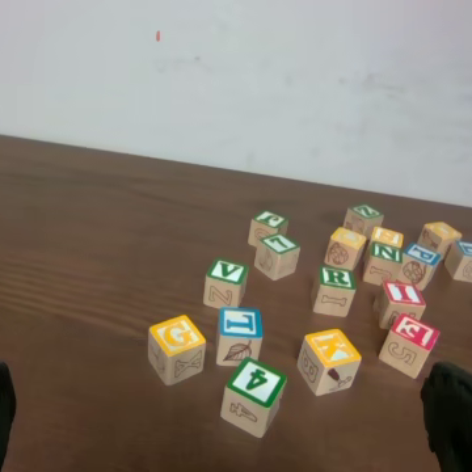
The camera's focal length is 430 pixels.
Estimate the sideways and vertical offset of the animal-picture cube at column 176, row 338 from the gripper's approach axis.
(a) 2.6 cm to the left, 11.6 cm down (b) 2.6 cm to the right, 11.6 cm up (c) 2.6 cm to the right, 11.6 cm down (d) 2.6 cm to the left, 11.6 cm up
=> a
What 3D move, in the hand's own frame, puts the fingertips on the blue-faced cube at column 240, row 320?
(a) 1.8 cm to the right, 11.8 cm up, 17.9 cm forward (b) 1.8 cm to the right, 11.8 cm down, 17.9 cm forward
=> b
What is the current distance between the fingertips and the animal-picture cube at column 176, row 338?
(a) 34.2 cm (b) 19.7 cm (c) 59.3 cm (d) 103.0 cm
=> b
